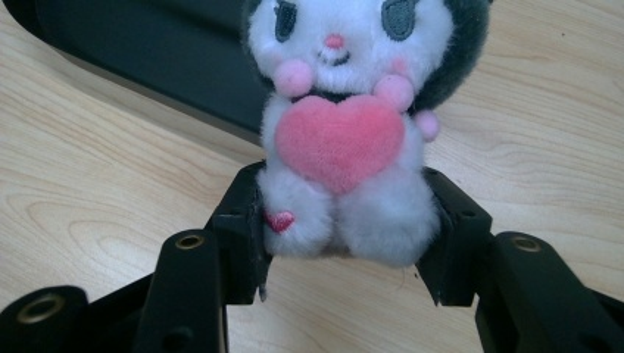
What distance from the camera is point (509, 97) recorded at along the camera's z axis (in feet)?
0.69

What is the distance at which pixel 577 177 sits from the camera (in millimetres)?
198

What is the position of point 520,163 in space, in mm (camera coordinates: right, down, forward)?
(132, -8, 200)

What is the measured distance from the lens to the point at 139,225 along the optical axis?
0.19 metres

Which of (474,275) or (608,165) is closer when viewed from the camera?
(474,275)

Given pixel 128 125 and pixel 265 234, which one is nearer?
pixel 265 234

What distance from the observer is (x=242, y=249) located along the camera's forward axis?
76 mm

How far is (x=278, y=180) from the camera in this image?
75 mm

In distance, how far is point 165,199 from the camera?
197 mm

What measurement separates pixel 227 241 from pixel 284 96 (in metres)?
0.04

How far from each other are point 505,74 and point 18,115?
0.33 metres

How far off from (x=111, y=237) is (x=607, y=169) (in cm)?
31.0

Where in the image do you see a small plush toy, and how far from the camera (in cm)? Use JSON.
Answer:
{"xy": [346, 124], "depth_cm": 6.8}

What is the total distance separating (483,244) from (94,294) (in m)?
0.21

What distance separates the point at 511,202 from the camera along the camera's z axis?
0.20 meters

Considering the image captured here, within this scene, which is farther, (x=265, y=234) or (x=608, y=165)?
(x=608, y=165)

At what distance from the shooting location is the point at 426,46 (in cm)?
6.9

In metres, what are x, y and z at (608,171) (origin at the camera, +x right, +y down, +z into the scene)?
(0.187, -0.004, 0.199)
